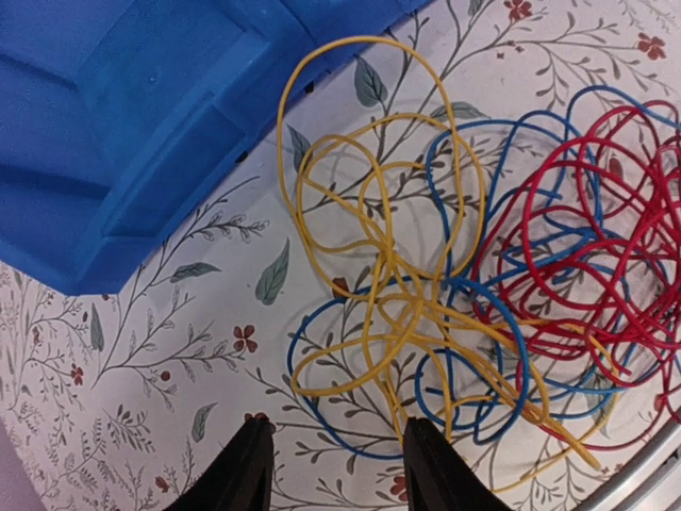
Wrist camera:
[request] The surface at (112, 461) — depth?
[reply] It's about 199 millimeters away.
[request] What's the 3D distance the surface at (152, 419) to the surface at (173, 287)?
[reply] They're about 86 millimeters apart.
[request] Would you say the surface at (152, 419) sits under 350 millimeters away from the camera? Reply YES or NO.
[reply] YES
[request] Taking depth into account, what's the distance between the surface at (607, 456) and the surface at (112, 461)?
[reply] Approximately 303 millimeters.
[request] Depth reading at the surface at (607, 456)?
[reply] I'd estimate 112 millimeters.
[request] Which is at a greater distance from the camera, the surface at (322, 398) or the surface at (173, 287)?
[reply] The surface at (173, 287) is deeper.
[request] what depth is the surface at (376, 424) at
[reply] 146 millimeters.
